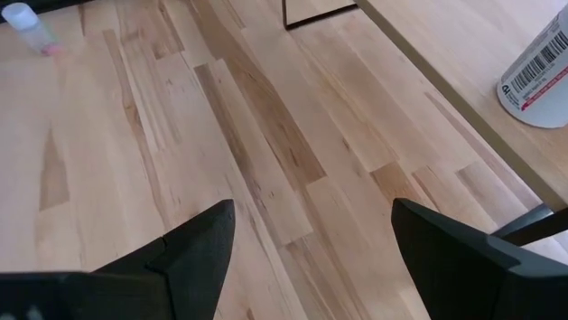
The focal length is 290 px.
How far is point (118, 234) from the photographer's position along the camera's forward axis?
0.301 metres

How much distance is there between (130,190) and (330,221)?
0.222 metres

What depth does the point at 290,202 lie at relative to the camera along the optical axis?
317 mm

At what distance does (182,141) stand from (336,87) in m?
0.210

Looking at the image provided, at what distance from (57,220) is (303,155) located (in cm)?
27.4

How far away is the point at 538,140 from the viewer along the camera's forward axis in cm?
18.1

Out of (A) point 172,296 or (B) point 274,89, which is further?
(B) point 274,89

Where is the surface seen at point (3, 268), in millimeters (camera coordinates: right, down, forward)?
(-272, 106, 287)

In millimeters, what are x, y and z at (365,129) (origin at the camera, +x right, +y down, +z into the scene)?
(101, -37, 359)

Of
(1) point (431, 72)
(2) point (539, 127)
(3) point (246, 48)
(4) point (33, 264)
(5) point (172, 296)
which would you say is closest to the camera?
(5) point (172, 296)

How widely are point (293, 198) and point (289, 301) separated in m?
0.102

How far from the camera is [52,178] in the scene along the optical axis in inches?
13.06

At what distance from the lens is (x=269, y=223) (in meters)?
0.306

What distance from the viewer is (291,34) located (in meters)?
0.441

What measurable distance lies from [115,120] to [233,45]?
0.632ft

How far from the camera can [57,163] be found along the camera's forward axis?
13.43 inches

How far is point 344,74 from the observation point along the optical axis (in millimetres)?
403

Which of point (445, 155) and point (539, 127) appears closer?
point (539, 127)

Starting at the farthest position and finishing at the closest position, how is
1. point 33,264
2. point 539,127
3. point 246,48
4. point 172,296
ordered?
point 246,48 > point 33,264 > point 539,127 > point 172,296

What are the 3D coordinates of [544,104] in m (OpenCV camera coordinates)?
(0.157, -0.033, 0.171)

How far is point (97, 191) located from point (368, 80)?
0.360 metres

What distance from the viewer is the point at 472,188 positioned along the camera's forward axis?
1.053 ft

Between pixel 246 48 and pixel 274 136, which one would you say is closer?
pixel 274 136
